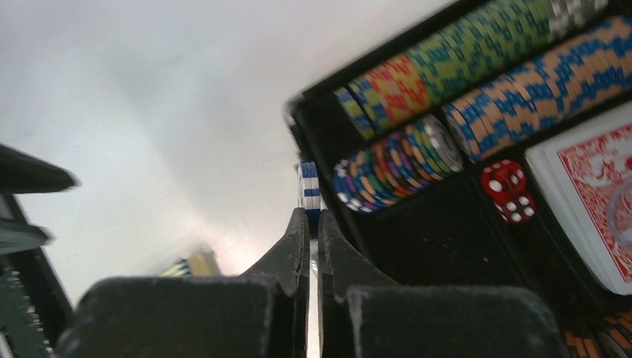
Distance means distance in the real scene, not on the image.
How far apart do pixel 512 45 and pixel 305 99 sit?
0.128m

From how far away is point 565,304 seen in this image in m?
0.181

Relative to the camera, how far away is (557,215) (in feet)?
0.607

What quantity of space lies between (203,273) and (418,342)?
257mm

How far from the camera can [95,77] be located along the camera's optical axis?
1.044 ft

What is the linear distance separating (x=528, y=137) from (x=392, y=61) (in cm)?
9.3

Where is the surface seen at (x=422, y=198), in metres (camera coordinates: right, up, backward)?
(0.066, -0.012, -0.203)

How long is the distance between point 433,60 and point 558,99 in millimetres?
69

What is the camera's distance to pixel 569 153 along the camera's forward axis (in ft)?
0.589

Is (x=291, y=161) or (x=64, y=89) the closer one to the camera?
(x=291, y=161)

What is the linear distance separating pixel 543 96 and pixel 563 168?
0.043 metres

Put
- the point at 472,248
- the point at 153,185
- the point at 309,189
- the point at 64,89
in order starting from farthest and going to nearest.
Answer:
the point at 64,89, the point at 153,185, the point at 472,248, the point at 309,189

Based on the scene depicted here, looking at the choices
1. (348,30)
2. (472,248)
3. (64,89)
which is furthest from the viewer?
(64,89)

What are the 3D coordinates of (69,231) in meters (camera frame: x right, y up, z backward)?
(-0.245, -0.051, -0.312)

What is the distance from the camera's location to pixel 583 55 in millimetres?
168

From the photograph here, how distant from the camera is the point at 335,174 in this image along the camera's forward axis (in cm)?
20.6

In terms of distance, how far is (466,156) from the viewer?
20.0cm

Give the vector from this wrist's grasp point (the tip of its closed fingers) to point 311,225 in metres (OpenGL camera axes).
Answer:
(-0.001, -0.001, 0.026)

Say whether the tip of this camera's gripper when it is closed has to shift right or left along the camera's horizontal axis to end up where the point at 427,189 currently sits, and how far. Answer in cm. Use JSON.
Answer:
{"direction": "right", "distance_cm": 7.0}

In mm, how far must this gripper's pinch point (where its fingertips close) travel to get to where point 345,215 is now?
55

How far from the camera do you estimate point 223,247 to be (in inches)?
10.50

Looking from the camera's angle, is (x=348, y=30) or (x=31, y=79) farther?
(x=31, y=79)

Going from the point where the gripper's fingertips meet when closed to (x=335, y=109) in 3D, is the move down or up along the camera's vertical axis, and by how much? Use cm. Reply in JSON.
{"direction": "up", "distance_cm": 6.7}

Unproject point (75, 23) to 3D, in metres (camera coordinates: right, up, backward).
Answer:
(-0.253, 0.162, -0.331)

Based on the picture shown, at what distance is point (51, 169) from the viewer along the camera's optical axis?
0.170m

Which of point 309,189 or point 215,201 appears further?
point 215,201

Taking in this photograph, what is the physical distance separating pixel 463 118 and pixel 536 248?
0.091m
